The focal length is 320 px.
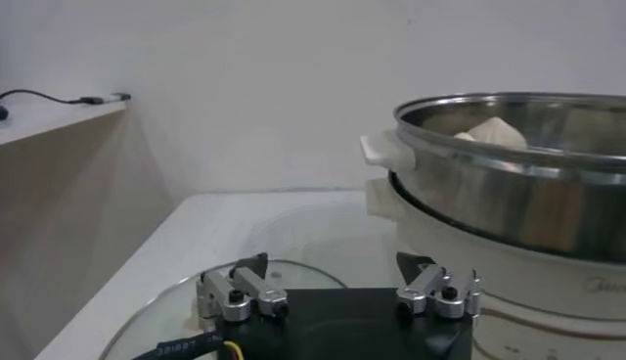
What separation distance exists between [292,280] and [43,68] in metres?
0.65

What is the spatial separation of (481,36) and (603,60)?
0.730ft

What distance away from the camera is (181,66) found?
2.016ft

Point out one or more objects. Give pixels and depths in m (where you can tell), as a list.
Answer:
- steamer (509, 176): 0.222 m
- glass lid (196, 303)

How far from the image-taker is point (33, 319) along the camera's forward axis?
87.3 centimetres

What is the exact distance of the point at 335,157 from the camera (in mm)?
674

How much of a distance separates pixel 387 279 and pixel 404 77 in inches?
14.83

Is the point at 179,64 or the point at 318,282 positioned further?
the point at 179,64

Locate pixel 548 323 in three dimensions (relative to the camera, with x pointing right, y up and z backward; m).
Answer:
(0.182, -0.110, -0.249)

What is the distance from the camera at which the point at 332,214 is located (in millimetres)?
600

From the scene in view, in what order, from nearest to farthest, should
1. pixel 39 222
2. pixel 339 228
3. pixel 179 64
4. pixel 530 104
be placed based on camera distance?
pixel 530 104 → pixel 339 228 → pixel 179 64 → pixel 39 222

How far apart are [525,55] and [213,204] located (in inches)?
25.72

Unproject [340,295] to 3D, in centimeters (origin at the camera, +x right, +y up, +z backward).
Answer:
(1.3, -6.0, -17.0)

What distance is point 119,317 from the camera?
38.8cm

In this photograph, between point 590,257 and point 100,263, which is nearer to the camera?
point 590,257

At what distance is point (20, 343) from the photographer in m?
0.91

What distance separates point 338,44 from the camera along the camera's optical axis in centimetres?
58.6

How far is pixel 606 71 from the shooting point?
57.5cm
